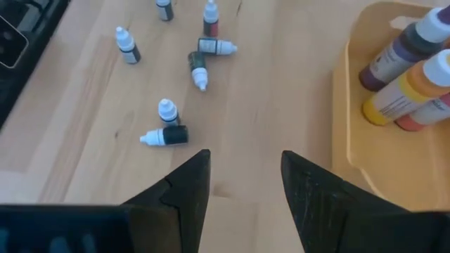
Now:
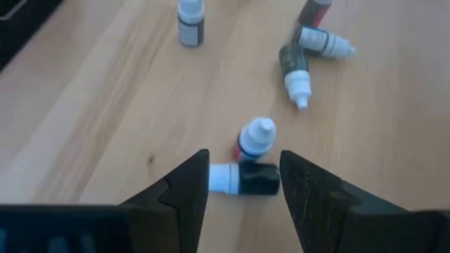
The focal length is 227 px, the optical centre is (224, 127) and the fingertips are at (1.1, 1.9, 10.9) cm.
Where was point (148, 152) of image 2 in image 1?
[114, 131]
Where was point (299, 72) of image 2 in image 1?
[198, 69]
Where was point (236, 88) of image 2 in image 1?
[164, 84]
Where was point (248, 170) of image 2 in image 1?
[169, 131]
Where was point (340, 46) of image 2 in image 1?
[226, 47]
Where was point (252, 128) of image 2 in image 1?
[160, 106]
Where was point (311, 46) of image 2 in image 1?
[207, 50]
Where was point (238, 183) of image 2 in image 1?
[163, 138]
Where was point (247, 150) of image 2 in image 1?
[164, 118]
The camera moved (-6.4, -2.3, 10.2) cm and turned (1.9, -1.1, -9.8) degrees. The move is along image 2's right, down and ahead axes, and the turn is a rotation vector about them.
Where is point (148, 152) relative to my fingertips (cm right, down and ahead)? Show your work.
Match in image 1: (114, 131)
Lens distortion: small
Corrected for the turn = (114, 131) rotated by (-1.9, 1.1, 9.8) degrees = (120, 120)
Shift in y = 120 - 152 = -32 px
Pixels from centre = 120 - 127 = -7 px
Depth = (focal length · move down - pixels from centre · move ahead) / shift = (227 · (-2.3) - (-7) · 10.2) / (-32) = (-522.1 - (-71.4)) / (-32) = -450.7 / (-32) = 14.1 cm
Right of the camera = (x - centre x) · depth / focal length = (148 - 224) · 14.1 / 227 = -4.7 cm
Down from the camera = (y - centre y) · depth / focal length = (152 - 127) · 14.1 / 227 = 1.6 cm
Offset = (right, down, depth) - fingertips = (-4.7, 1.6, 14.1) - (1.1, 1.9, 10.9) = (-5.8, -0.3, 3.2) cm
Between the fingers? no
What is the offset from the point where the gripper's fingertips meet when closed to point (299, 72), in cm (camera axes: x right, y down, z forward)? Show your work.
Match in image 1: (198, 69)
Lens distortion: small
Corrected for the turn = (198, 69) rotated by (-1.9, 1.1, 9.8) degrees = (212, 74)
Shift in x = 212 - 299 = -87 px
Pixels from centre = 212 - 224 = -12 px
Depth = (focal length · move right - pixels from centre · move ahead) / shift = (227 · (-6.4) - (-12) · 10.2) / (-87) = (-1452.8 - (-122.4)) / (-87) = -1330.4 / (-87) = 15.3 cm
Right of the camera = (x - centre x) · depth / focal length = (299 - 224) · 15.3 / 227 = 5.1 cm
Down from the camera = (y - centre y) · depth / focal length = (72 - 127) · 15.3 / 227 = -3.7 cm
Offset = (right, down, depth) - fingertips = (5.1, -3.7, 15.3) - (1.1, 1.9, 10.9) = (4.0, -5.6, 4.4) cm
Between the fingers? no
